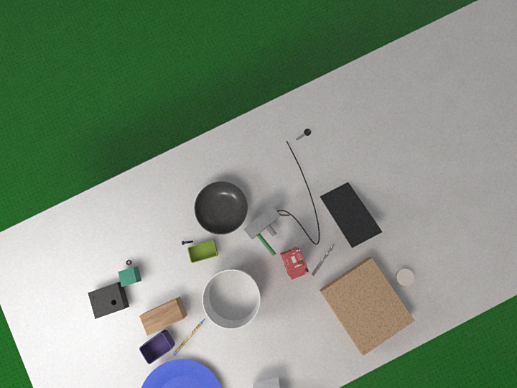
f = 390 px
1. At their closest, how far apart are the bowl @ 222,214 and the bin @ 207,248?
21 mm
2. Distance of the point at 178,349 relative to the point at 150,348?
73 mm
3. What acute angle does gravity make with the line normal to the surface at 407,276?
0 degrees
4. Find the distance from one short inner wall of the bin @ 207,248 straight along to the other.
66 mm
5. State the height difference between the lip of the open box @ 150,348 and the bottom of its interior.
37 mm
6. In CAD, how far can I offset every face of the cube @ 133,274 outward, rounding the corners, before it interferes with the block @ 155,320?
77 mm
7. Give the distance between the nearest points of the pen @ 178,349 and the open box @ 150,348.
10 mm
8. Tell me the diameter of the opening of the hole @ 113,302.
14 mm
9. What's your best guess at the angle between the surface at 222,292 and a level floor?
0 degrees
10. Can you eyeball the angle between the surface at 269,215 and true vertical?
90 degrees
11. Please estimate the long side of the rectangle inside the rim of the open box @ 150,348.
66 mm
